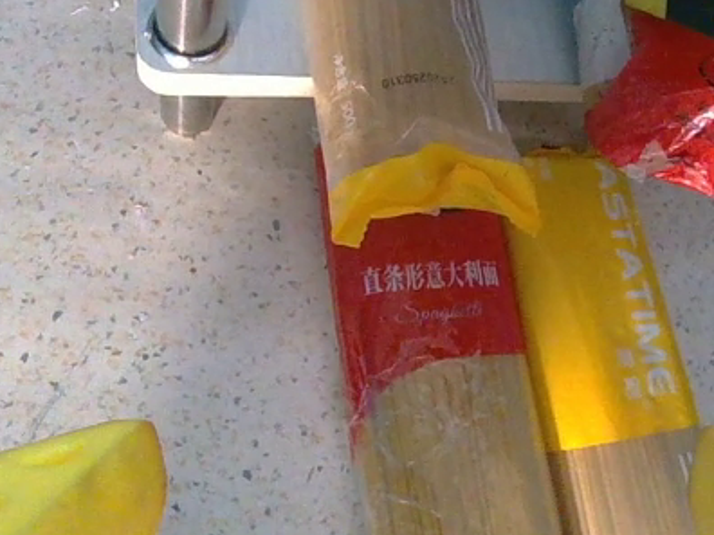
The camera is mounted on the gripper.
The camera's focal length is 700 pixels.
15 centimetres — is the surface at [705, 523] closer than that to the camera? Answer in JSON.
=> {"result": true}
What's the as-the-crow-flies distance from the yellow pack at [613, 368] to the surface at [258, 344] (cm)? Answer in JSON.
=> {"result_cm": 15.4}
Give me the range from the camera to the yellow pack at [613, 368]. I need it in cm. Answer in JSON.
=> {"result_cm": 30.5}
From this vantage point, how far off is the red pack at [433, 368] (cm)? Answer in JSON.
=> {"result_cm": 28.5}
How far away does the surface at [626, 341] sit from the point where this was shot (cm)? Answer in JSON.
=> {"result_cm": 31.1}
